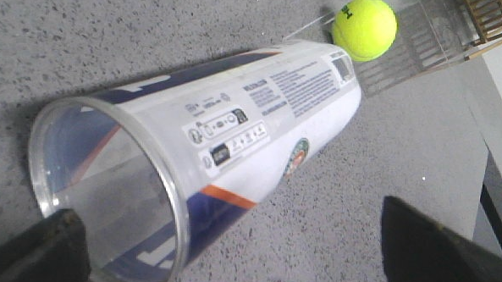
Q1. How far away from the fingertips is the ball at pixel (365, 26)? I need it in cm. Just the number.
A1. 35.9

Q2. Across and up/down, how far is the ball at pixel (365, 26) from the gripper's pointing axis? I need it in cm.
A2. 13.6 to the right and 3.2 up

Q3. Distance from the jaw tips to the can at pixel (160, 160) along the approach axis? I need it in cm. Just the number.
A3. 1.6

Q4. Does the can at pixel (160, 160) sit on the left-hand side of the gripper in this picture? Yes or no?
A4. Yes.

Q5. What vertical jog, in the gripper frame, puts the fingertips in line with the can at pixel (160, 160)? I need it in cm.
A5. 2.3 up

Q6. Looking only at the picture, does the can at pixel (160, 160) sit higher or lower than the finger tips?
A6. Higher.

